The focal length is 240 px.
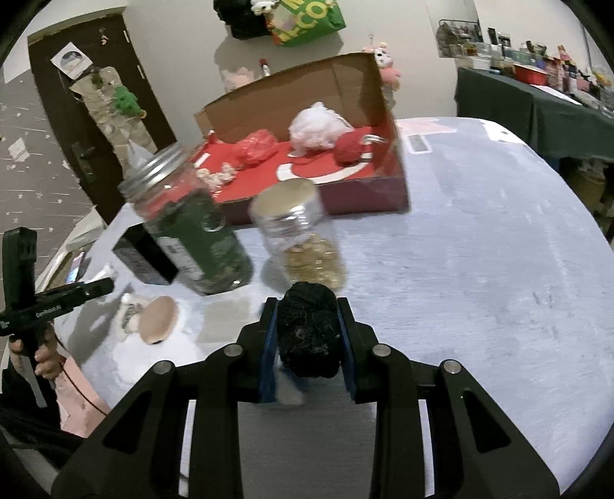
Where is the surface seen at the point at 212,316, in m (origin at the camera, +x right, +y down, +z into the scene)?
(-0.079, 0.060, 0.183)

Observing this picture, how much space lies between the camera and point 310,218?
12.4 cm

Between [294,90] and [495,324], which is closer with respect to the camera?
[495,324]

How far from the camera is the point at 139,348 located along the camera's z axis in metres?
0.18

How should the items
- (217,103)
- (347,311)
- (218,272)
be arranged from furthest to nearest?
(217,103)
(218,272)
(347,311)

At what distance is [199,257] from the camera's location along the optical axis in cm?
16.1

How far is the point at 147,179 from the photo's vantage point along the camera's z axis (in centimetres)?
11.9

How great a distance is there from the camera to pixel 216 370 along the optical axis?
0.204 ft

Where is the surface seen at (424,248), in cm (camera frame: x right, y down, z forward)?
(9.1, 0.3, 16.5)

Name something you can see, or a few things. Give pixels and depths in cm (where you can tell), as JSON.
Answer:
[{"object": "red ball", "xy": [350, 149], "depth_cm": 26.7}, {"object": "red plastic wad", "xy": [256, 146], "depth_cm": 36.0}, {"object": "cluttered green side table", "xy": [537, 108]}, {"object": "white mesh puff", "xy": [316, 126]}, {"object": "red floor", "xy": [329, 168], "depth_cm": 29.4}, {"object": "black fuzzy ball", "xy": [307, 330], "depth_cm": 9.5}]

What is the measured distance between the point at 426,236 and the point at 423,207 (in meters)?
0.04

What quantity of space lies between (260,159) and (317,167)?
0.390ft

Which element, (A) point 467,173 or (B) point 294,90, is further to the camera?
(B) point 294,90

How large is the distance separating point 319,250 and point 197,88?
1.57 metres

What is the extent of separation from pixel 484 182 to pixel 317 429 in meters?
0.26

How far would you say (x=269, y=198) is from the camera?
0.13 metres

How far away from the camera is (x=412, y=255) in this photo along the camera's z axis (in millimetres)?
164

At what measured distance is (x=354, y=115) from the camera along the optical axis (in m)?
0.37
